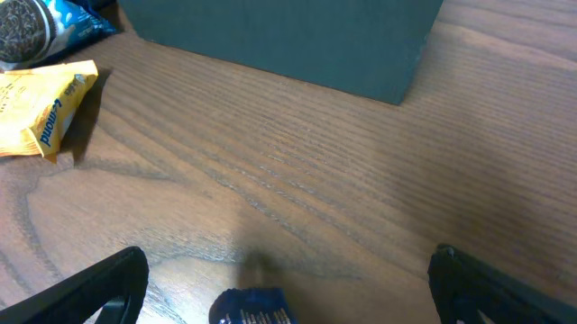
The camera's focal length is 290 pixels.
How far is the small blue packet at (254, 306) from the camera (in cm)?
12.0
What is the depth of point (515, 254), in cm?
14.0
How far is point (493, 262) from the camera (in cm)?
13.9
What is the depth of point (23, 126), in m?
0.161
